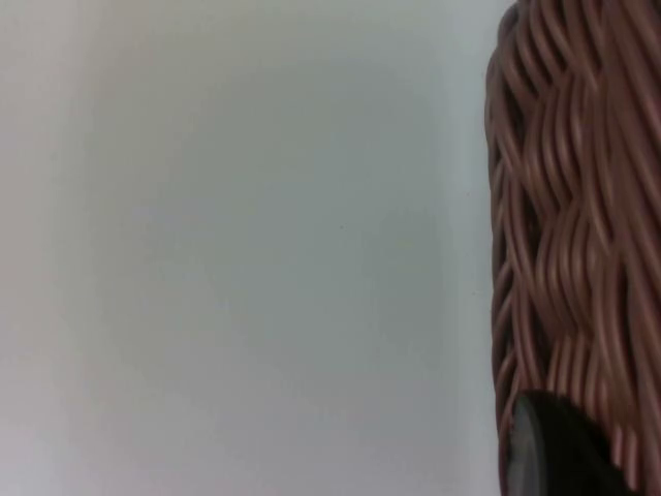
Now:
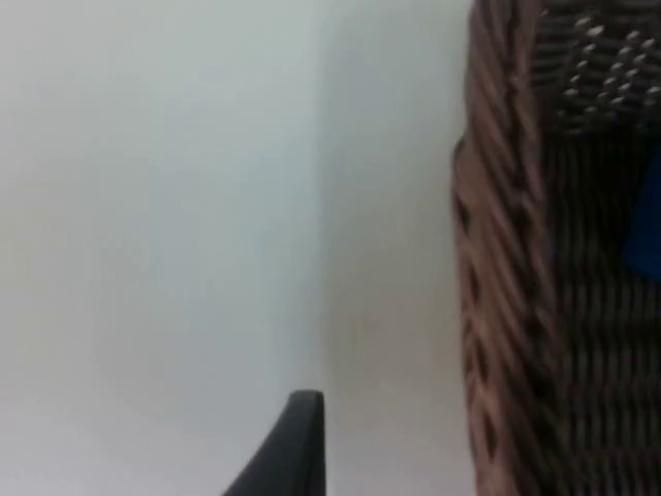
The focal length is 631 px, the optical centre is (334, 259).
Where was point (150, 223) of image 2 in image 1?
[338, 42]
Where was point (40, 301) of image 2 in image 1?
[286, 59]
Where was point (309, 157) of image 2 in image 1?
[416, 34]
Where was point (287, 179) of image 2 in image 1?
[404, 41]
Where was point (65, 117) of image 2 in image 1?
out of view
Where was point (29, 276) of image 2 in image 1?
[283, 48]
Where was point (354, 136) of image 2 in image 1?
[440, 31]
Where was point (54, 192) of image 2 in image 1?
[300, 16]
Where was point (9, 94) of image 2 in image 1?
out of view
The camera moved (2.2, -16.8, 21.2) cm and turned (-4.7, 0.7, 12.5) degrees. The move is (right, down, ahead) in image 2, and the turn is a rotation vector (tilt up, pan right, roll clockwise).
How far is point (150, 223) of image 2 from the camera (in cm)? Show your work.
Same point in image 1: (338, 42)
Lens distortion: small
Corrected for the turn = (338, 42) rotated by (4.7, -0.7, -12.5) degrees = (276, -12)
Disparity in y = -12 - 223 = -235 px
Pixels from centre = -12 - 259 = -271 px
Depth = (focal length * move down - pixels from centre * move ahead) / disparity = (631 * (-16.8) - (-271) * 21.2) / (-235) = (-10600.8 - (-5745.2)) / (-235) = -4855.6 / (-235) = 20.7 cm
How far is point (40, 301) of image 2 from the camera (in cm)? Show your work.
Same point in image 1: (286, 59)
Lens distortion: small
Corrected for the turn = (286, 59) rotated by (4.7, -0.7, -12.5) degrees = (228, 17)
Disparity in y = 17 - 301 = -284 px
Pixels from centre = 17 - 259 = -242 px
Depth = (focal length * move down - pixels from centre * move ahead) / disparity = (631 * (-16.8) - (-242) * 21.2) / (-284) = (-10600.8 - (-5130.4)) / (-284) = -5470.4 / (-284) = 19.3 cm
